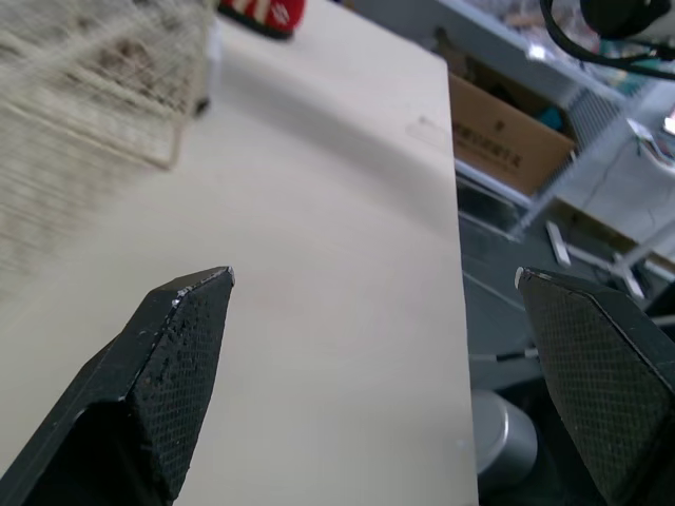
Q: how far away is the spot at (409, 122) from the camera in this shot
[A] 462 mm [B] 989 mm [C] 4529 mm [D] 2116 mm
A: A
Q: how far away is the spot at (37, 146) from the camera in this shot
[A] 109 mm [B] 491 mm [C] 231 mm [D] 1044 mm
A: C
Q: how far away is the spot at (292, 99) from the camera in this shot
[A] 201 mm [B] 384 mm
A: B
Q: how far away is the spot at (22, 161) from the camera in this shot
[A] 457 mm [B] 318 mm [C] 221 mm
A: C
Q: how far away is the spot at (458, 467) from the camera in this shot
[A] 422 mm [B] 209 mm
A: B
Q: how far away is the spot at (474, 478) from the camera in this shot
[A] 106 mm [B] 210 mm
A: B
